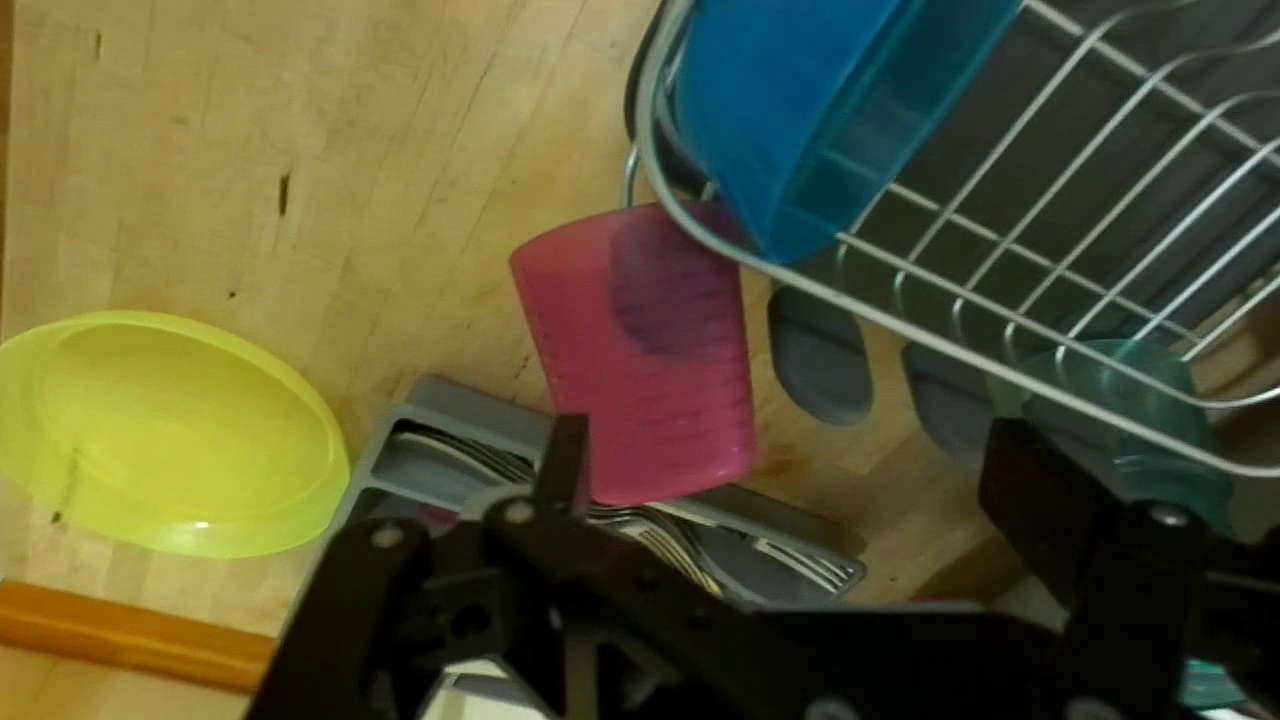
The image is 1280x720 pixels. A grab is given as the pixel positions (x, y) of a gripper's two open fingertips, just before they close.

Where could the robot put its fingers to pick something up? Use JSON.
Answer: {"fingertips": [[394, 382], [487, 492]]}

